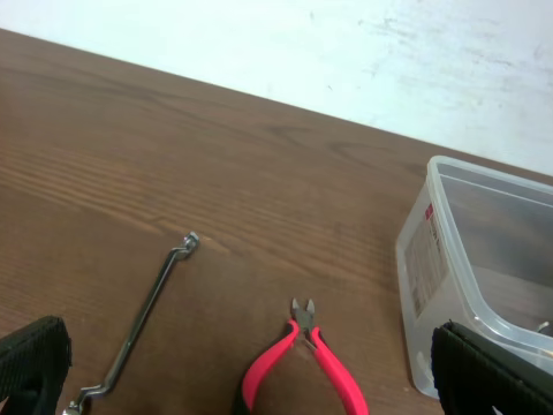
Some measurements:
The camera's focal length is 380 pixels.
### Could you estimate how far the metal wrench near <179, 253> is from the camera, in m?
0.313 m

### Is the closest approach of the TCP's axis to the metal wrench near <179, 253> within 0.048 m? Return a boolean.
false

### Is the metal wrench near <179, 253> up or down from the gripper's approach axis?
down

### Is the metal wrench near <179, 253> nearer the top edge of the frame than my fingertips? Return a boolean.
true

